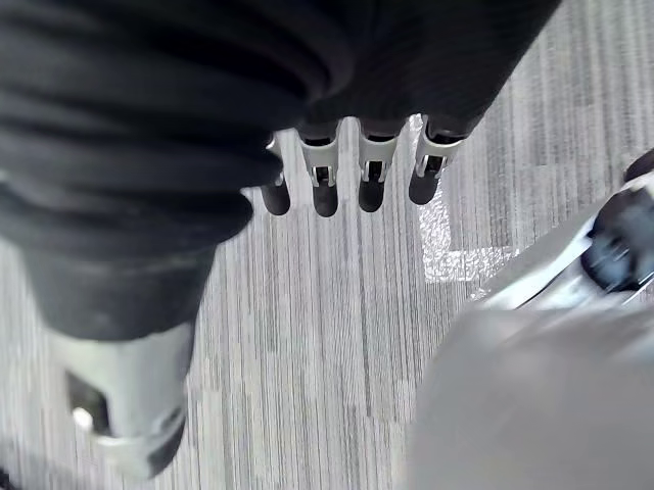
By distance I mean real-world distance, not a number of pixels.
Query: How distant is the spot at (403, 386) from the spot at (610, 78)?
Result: 60.7 cm
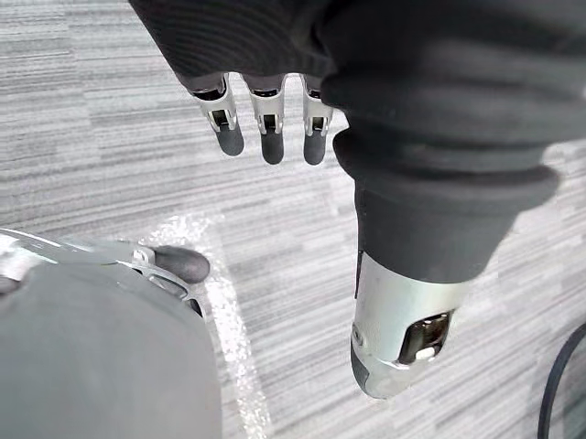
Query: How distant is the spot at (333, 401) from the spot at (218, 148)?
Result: 59.4 cm
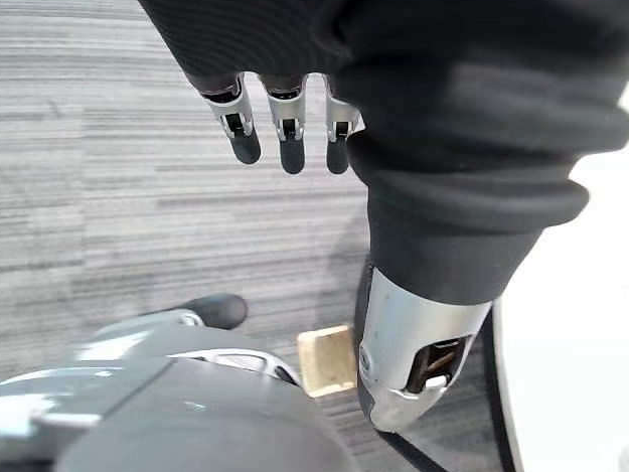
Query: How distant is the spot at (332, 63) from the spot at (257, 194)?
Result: 55.8 cm
